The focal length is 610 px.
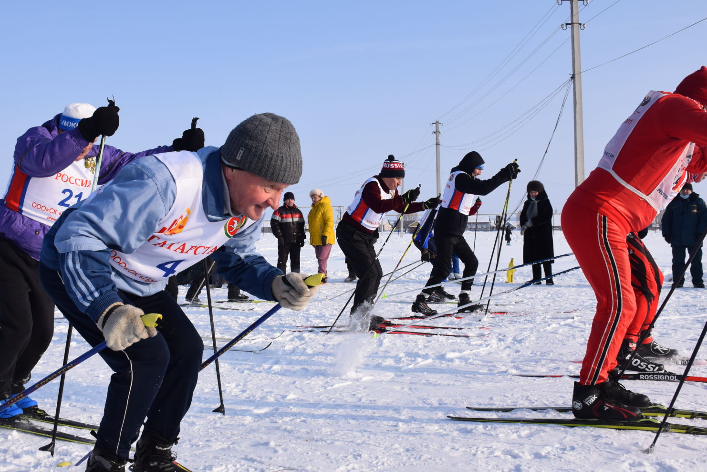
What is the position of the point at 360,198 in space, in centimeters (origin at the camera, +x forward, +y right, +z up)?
(667, 8, 41)

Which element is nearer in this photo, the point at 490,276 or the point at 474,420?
the point at 474,420

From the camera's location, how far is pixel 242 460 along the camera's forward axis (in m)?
2.76

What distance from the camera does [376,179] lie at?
22.1ft

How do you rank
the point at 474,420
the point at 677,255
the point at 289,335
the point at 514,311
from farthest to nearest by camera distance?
1. the point at 677,255
2. the point at 514,311
3. the point at 289,335
4. the point at 474,420

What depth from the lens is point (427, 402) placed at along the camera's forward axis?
12.0 feet

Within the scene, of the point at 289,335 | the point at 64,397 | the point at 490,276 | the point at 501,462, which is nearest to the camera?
the point at 501,462

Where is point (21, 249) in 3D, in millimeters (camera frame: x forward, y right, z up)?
(3357, -1885, -79)

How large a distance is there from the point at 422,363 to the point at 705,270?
10252 millimetres

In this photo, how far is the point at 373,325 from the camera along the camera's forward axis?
6.30m

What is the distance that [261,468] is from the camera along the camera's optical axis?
2658 millimetres

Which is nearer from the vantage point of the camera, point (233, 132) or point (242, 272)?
point (233, 132)

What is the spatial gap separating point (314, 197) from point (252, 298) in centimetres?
279

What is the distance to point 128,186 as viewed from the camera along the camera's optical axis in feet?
6.48

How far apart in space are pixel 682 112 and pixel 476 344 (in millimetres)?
2978

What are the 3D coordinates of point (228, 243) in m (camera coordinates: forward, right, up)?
(2.64, -0.55, -0.03)

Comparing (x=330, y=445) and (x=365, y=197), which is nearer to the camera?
(x=330, y=445)

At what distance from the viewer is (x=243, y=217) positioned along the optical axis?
7.73 feet

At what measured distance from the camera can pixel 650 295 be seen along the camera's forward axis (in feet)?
12.1

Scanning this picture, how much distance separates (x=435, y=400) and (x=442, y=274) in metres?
4.02

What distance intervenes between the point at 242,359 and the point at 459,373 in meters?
1.84

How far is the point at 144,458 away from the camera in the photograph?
2402 millimetres

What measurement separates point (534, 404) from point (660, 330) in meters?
3.09
